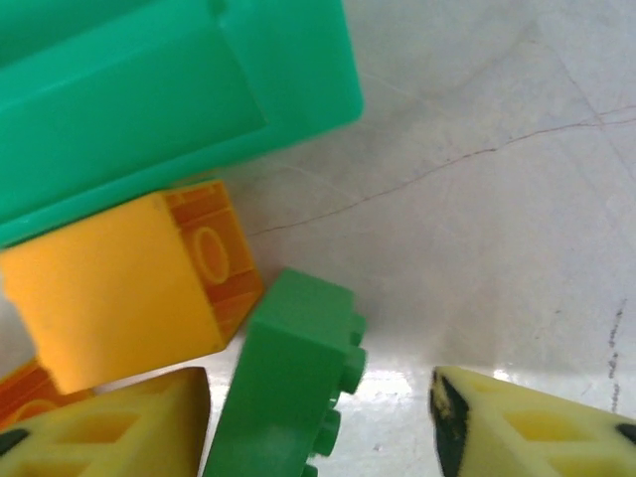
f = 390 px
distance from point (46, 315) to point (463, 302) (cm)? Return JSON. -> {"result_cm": 9.3}
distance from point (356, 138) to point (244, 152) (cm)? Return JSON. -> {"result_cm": 3.5}
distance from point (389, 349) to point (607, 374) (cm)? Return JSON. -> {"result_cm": 5.4}
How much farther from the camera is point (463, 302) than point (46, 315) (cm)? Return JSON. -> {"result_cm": 2.2}
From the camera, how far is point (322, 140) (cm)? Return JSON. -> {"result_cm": 9.3}
